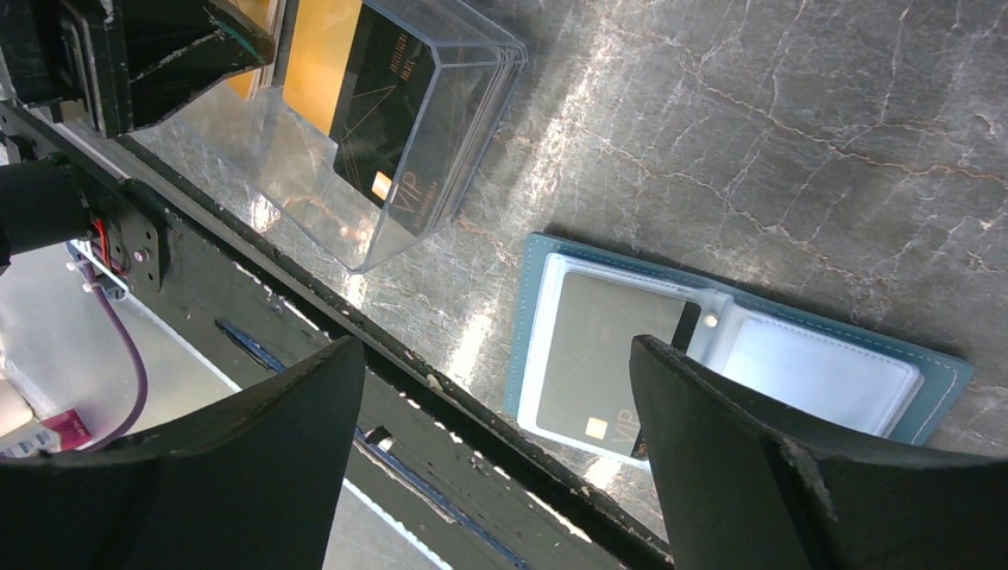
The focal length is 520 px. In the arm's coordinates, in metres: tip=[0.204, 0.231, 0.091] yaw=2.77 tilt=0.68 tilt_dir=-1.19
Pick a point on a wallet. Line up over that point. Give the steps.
Wallet: pixel (855, 377)
Where the gripper would land: (581, 269)
Offset right in the picture ≈ 0.098 m
Offset up in the picture ≈ -0.023 m
Picture right, in the arm's axes = (cos(yaw), sin(yaw)) = (cos(2.77), sin(2.77)) = (-0.932, 0.363)
Picture up, in the arm's axes = (-sin(yaw), cos(yaw)) = (-0.363, -0.932)
Move = offset right × picture right + offset up × picture up = 0.098 × (-0.932, 0.363) + (-0.023) × (-0.363, -0.932) = (-0.083, 0.057) m
Goal = tip + move = (0.204, 0.231) + (-0.083, 0.057) = (0.121, 0.288) m
Distance to move = √((-0.083)² + 0.057²) = 0.101 m
Lined up before the move (within 0.02 m)? 0.101 ≥ 0.02, so no
